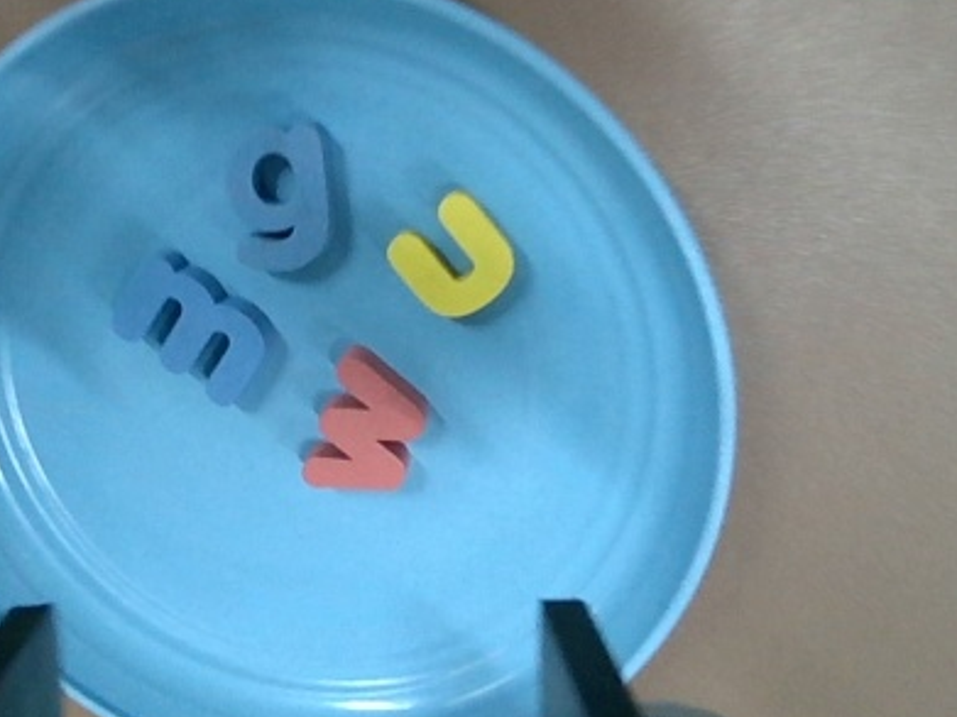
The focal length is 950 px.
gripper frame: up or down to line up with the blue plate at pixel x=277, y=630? Down.
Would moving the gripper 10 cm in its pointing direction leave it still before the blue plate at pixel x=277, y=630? Nope.
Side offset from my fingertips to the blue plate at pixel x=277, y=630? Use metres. 0.011 m left.
